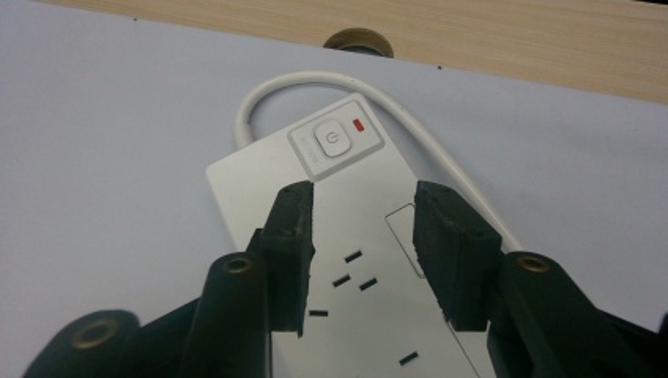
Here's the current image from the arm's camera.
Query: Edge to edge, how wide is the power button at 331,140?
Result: 1.2 centimetres
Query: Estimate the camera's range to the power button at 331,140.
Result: 15.8 centimetres
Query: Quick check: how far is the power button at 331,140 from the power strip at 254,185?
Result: 4.1 centimetres
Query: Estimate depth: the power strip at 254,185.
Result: 15.6 centimetres
